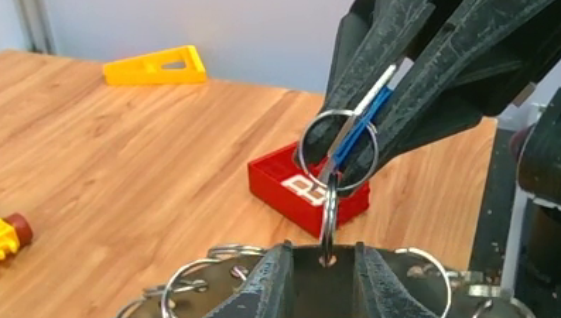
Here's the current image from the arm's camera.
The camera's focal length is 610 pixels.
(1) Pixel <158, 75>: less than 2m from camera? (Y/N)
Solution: Y
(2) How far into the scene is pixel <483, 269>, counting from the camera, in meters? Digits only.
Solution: 0.481
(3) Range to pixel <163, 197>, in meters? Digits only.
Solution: 0.585
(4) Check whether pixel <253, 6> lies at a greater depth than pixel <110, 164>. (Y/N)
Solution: Y
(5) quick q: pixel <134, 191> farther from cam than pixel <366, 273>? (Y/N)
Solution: Y
